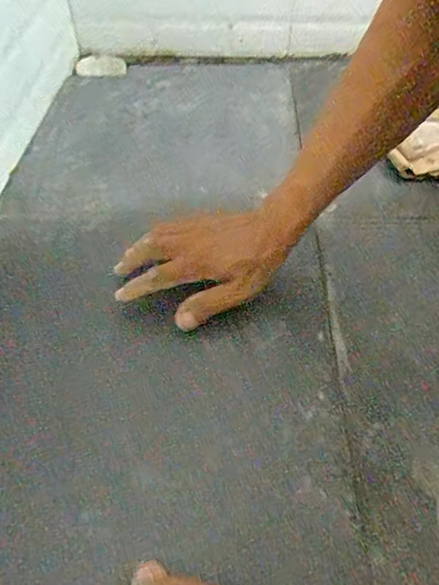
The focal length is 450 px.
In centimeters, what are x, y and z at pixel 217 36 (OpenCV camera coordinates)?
(-0.3, -48.3, 84.5)

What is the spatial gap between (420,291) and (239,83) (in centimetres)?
47.0

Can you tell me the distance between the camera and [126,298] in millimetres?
423

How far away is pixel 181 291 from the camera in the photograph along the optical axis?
41.8 cm

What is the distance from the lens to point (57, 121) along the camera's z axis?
0.664m

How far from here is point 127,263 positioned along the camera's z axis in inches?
18.13

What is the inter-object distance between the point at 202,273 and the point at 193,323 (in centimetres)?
4.7

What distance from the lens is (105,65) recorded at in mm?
844

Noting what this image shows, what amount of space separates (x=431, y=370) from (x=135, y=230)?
1.163 ft

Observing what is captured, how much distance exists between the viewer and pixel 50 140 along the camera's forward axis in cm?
64.0

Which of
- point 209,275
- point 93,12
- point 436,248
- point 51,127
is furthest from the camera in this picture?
point 93,12

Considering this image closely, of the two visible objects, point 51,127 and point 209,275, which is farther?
point 51,127

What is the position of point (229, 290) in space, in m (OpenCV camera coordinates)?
(0.009, -0.002, 0.415)

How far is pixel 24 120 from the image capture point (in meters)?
0.670

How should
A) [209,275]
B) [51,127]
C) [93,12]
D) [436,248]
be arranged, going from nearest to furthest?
[209,275] < [436,248] < [51,127] < [93,12]

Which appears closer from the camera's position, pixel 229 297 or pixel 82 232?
pixel 229 297

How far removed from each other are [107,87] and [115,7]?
0.192 metres

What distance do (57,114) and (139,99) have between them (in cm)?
13.1

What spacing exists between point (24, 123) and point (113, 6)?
30.5 centimetres

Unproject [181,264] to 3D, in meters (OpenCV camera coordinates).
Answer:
(-0.034, -0.026, 0.411)

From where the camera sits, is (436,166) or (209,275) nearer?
(209,275)

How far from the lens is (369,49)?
0.361m

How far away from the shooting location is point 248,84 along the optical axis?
744 millimetres
